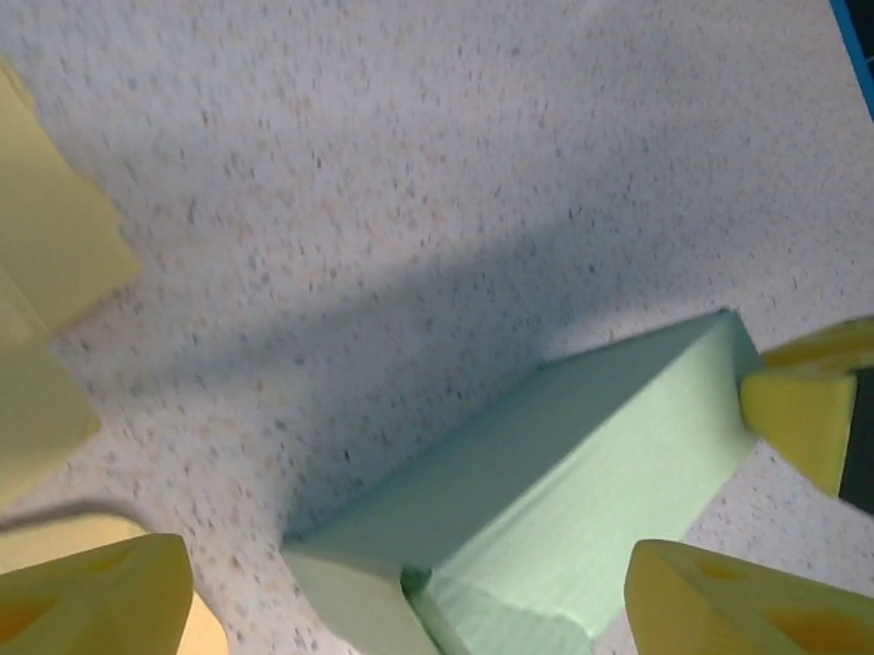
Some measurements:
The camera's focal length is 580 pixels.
The off-center distance of the green paper box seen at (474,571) from the gripper centerline is 0.6 inches to the right.
Looking down the gripper's axis, the fingertips are behind the green paper box by 1.0 inches.
